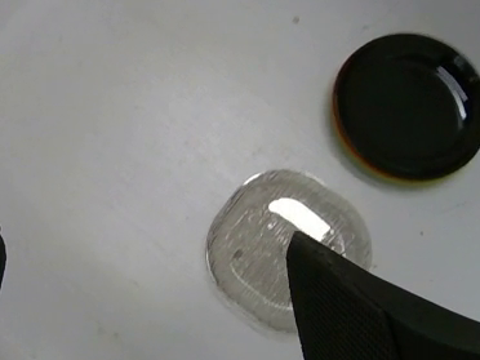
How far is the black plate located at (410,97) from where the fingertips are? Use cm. 44.4 cm
